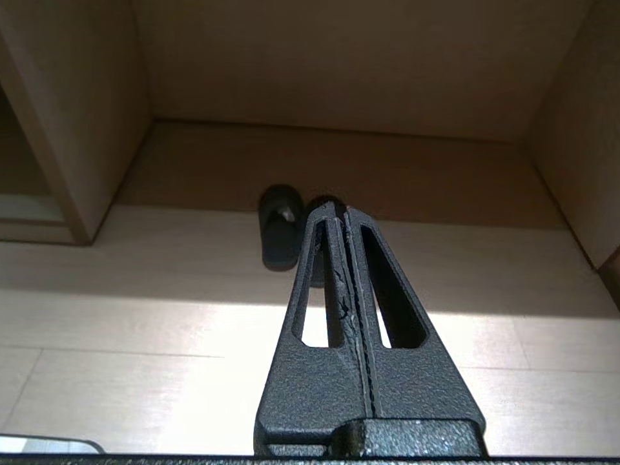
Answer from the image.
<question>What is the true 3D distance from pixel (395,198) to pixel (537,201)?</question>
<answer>0.393 m.</answer>
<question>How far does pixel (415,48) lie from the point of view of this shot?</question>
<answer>1.108 m.</answer>
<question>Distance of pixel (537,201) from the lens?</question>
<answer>1.130 m.</answer>
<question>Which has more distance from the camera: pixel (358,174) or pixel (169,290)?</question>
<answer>Pixel (358,174).</answer>
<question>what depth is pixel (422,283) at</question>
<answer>0.919 m.</answer>
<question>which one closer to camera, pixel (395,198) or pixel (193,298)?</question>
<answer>Pixel (193,298).</answer>
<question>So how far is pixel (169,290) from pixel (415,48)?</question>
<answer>0.872 m.</answer>
